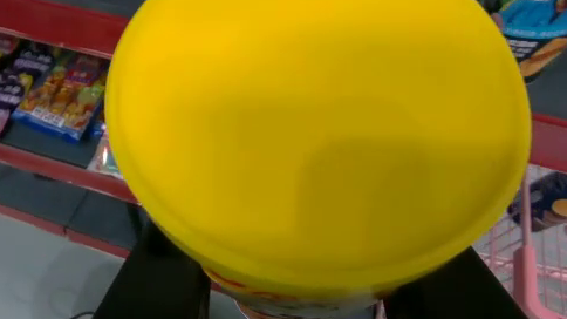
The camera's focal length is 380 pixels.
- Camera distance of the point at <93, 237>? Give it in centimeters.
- approximately 107.0 cm
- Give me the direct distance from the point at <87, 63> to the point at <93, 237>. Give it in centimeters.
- approximately 52.1 cm
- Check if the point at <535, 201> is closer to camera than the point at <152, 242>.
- no
